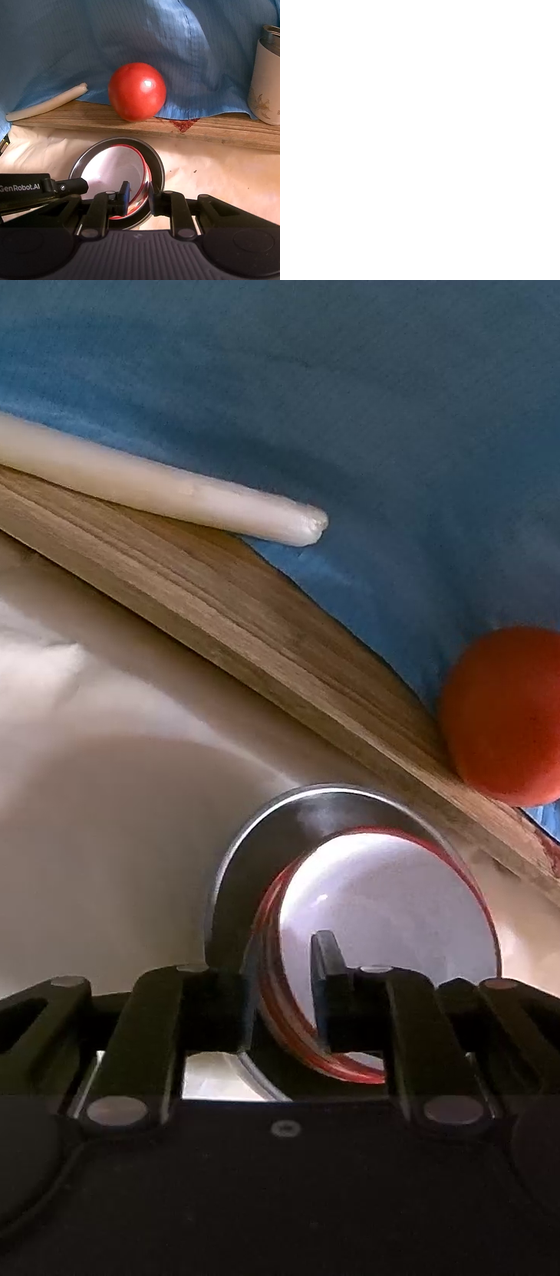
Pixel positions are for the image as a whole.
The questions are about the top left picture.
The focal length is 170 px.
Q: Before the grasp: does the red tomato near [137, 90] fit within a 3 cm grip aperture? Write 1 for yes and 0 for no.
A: 0
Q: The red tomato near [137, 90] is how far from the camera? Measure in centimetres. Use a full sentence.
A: Seen from the camera, the red tomato near [137, 90] lies at a depth of 17.1 cm.
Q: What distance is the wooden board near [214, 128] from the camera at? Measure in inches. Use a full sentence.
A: Seen from the camera, the wooden board near [214, 128] lies at a depth of 7.1 in.
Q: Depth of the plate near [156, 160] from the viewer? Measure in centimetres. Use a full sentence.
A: The estimated depth of the plate near [156, 160] from the camera is 19.6 cm.
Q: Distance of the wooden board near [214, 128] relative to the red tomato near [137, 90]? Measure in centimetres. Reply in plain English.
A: Straight-line distance, the red tomato near [137, 90] to the wooden board near [214, 128]: 9.9 cm.
